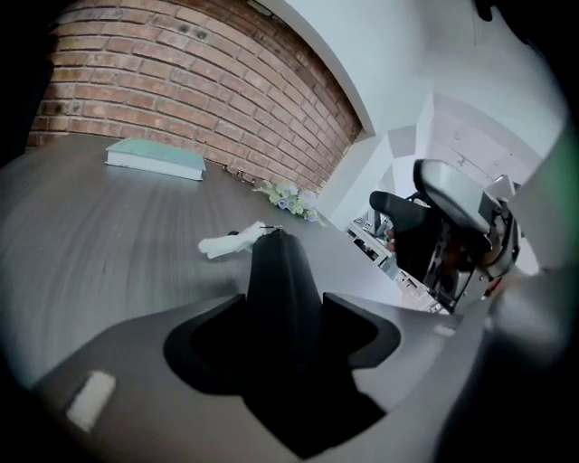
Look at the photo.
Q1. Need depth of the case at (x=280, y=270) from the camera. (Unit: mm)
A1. around 106 mm

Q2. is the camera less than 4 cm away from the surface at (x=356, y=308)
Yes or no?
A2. no

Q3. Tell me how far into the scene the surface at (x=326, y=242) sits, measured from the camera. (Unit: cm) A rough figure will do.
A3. around 43 cm

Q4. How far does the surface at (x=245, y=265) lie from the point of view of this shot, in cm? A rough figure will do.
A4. around 19 cm

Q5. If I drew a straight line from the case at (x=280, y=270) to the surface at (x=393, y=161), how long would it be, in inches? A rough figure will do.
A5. around 65 in

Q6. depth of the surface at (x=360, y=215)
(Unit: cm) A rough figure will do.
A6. around 140 cm

